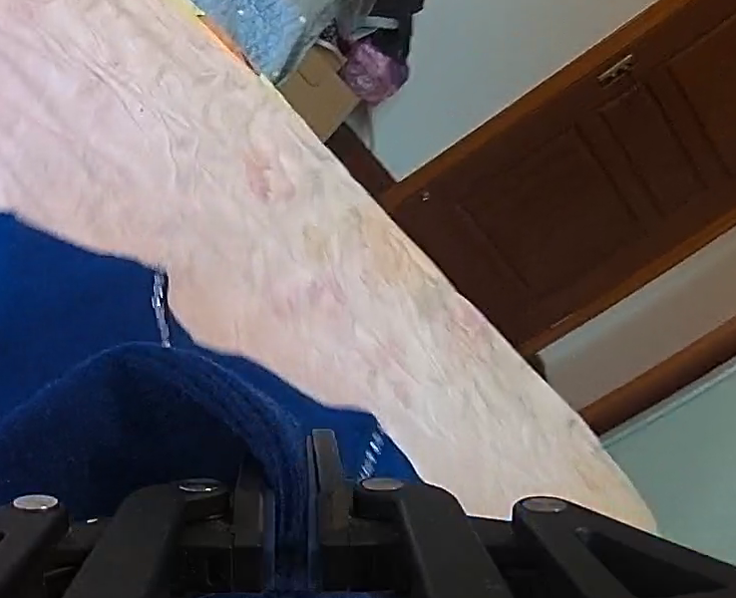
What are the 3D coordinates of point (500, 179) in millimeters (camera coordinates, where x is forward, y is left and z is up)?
(2386, -434, 383)

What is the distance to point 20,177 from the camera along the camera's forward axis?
320 mm

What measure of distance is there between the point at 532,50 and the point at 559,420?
1650 millimetres

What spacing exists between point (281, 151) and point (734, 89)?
2122mm

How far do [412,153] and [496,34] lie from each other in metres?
0.48

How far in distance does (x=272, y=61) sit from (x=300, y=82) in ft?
3.57

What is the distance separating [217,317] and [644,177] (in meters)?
2.26

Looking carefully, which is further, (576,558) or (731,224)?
(731,224)

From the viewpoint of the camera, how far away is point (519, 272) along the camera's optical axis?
8.503ft

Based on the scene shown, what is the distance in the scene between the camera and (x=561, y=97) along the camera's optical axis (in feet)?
7.30

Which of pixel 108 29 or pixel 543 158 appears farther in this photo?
pixel 543 158

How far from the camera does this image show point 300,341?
46.0 centimetres

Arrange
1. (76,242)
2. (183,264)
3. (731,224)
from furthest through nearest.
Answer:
(731,224) > (183,264) > (76,242)

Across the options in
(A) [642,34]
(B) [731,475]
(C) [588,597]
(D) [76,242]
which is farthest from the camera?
(A) [642,34]

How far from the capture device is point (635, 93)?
2.21 metres

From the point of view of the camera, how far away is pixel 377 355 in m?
0.54

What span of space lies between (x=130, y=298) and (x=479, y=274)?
231.3 cm

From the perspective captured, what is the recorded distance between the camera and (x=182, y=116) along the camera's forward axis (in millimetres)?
481

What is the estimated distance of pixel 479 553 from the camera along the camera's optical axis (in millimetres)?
82

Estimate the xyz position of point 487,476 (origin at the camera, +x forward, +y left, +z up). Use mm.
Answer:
(592, -99, -145)

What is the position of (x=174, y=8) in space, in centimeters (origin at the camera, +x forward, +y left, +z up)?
(57.6, 15.9, 24.4)

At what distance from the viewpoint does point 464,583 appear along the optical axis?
0.07 metres

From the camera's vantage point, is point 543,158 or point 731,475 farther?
point 543,158
